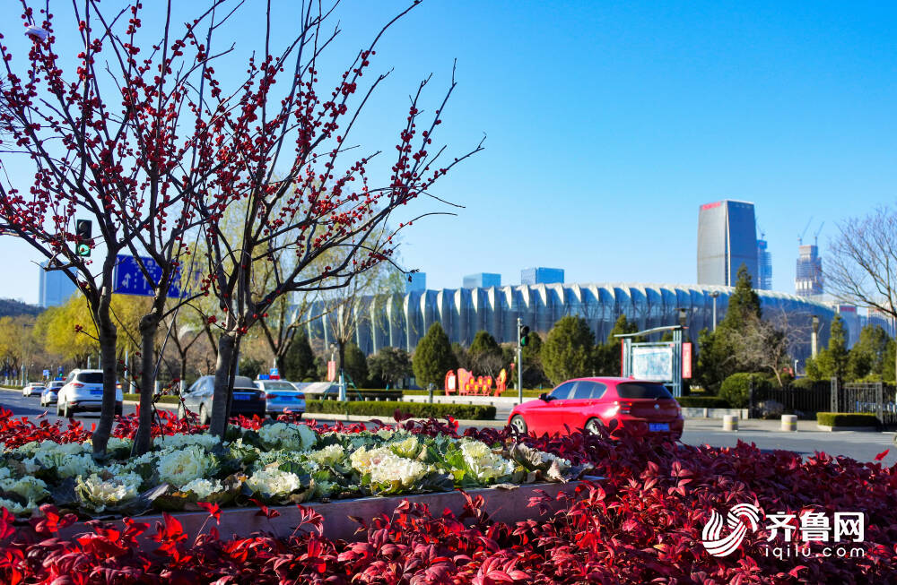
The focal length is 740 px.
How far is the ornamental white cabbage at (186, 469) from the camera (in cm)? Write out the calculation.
Opposite edges: (158, 478), (214, 457)
Actual size ≈ 29.7 cm
Size in pixels = √((214 − 158)² + (478 − 457)²) = 60 px
Distance from the camera = focal length × actual size ÷ size in pixels = 740 × 29.7 ÷ 60 = 366.3 cm
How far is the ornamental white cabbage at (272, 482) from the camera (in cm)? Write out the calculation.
Opposite edges: (244, 482), (300, 482)
Actual size ≈ 26.8 cm
Size in pixels = 300 − 244 = 56 px
Distance from the camera = focal length × actual size ÷ size in pixels = 740 × 26.8 ÷ 56 = 354.1 cm
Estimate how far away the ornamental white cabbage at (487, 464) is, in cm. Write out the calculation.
Opposite edges: (460, 440), (511, 474)
Actual size ≈ 36.6 cm
Size in pixels = √((511 − 460)² + (474 − 440)²) = 61 px
Distance from the camera = focal length × actual size ÷ size in pixels = 740 × 36.6 ÷ 61 = 444.0 cm
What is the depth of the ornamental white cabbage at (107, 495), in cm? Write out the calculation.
Opposite edges: (74, 491), (139, 492)
Actual size ≈ 28.4 cm
Size in pixels = √((139 − 74)² + (492 − 491)²) = 65 px
Distance from the camera = focal length × actual size ÷ size in pixels = 740 × 28.4 ÷ 65 = 323.3 cm
